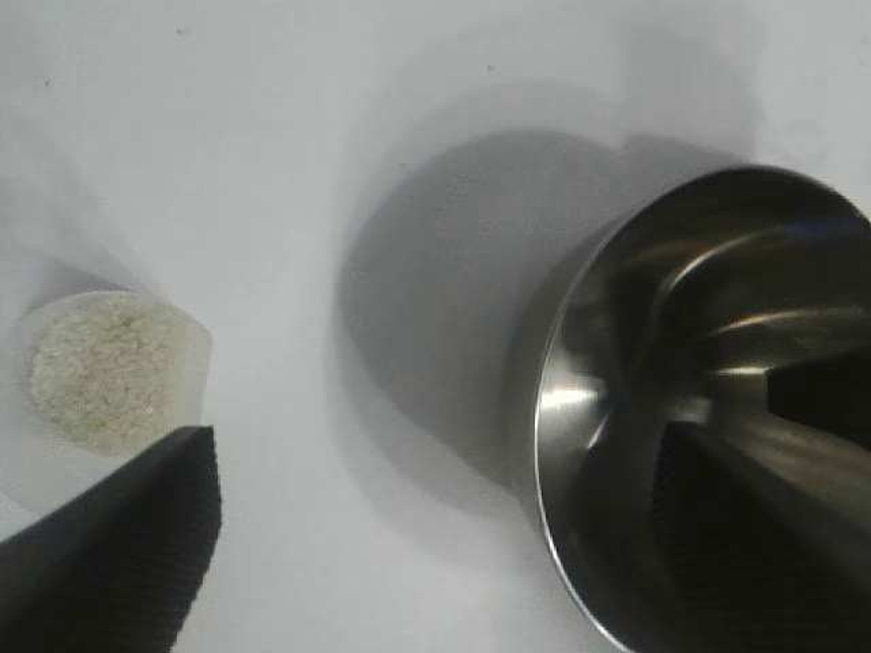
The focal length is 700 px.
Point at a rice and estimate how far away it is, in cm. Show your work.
Location: (110, 357)
Edges: (96, 452), (116, 295)
Span in pixels = √((116 - 96)² + (452 - 295)²) = 158 px
Physical span ≈ 6.3 cm
Depth = focal length · physical span / span in pixels = 700 · 6.3 / 158 = 27.9 cm
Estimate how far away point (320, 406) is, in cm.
31.6
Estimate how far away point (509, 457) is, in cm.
33.9
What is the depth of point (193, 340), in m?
0.293
